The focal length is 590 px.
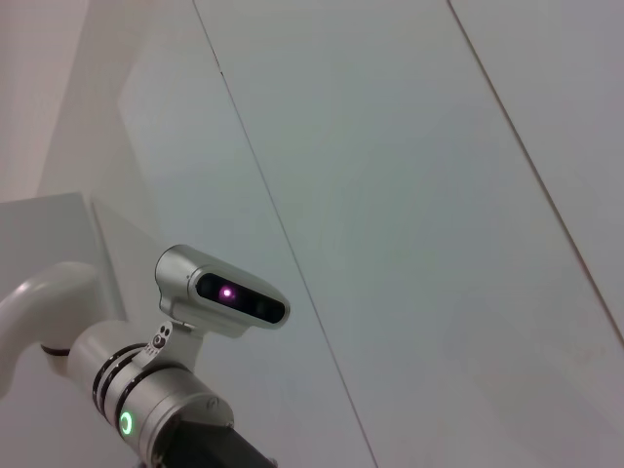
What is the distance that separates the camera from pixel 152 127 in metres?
1.123

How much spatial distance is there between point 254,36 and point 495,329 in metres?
0.500

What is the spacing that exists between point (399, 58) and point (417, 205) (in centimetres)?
15.3

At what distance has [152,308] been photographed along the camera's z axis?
1296mm

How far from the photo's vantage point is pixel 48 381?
136.4 cm

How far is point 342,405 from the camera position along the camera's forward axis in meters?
0.803

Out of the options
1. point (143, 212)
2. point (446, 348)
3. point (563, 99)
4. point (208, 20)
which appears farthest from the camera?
point (143, 212)

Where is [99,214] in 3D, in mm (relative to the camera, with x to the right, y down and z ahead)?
(-539, -52, 1466)

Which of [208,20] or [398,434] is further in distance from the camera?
[208,20]

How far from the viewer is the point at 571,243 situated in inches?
19.66

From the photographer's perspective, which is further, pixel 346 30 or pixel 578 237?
pixel 346 30

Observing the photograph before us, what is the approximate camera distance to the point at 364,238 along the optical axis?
27.80 inches

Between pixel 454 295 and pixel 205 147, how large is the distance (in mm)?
530

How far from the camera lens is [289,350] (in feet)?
2.901

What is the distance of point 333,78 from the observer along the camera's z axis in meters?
0.696

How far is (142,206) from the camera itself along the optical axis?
1235 millimetres

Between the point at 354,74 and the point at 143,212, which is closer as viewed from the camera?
the point at 354,74

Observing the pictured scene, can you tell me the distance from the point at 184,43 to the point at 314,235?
418mm

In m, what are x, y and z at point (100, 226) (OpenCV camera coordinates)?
(-0.542, -0.023, 1.482)

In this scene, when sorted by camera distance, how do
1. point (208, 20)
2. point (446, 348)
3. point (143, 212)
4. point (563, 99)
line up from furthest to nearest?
point (143, 212) → point (208, 20) → point (446, 348) → point (563, 99)

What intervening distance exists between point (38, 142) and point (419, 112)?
5.033ft

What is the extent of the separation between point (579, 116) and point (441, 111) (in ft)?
0.461

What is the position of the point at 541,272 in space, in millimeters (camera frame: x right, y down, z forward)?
(198, 32, 527)
